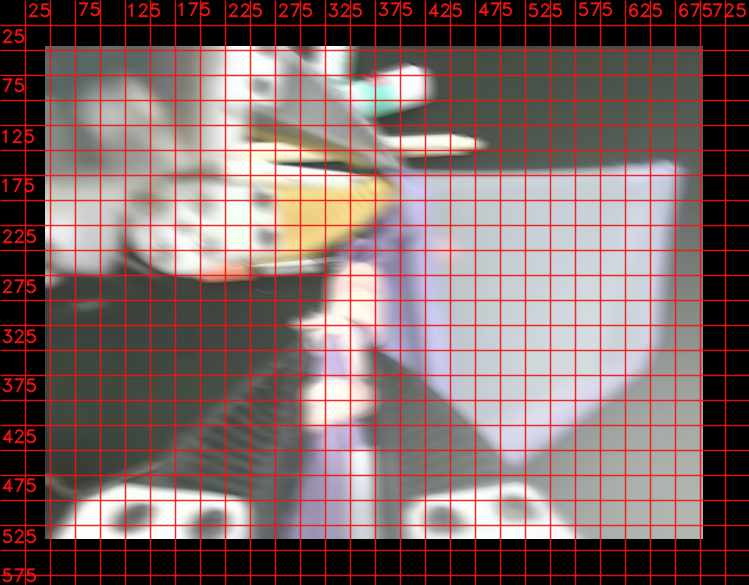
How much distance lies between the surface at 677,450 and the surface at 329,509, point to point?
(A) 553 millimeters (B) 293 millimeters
(B)

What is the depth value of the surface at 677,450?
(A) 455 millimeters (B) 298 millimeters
(B)

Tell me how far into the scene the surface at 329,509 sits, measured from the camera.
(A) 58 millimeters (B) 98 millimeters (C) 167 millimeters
(B)

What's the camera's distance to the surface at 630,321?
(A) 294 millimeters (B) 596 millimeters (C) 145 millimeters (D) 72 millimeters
(A)

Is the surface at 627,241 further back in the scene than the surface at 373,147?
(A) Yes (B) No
(A)

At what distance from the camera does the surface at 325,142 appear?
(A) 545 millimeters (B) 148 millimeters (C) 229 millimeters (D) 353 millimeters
(B)

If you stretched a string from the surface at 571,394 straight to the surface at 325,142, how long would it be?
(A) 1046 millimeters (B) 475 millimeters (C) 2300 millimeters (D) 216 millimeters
(D)

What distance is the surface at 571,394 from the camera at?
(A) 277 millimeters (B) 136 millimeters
(A)

